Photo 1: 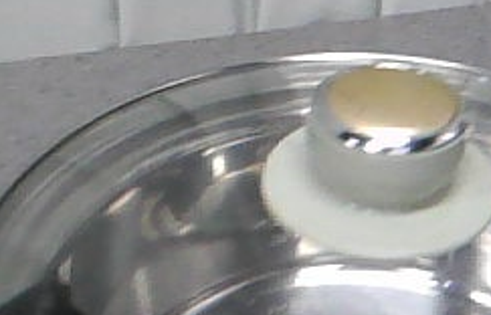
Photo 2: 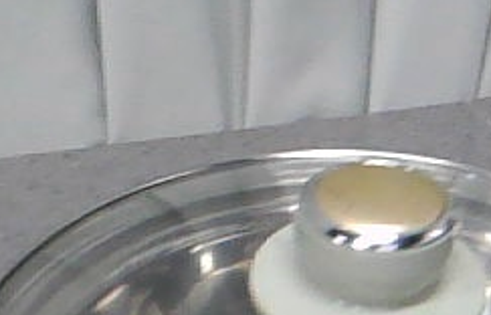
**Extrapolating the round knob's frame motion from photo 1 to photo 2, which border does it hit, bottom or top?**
Bottom

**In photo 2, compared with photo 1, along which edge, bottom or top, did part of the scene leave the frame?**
Bottom

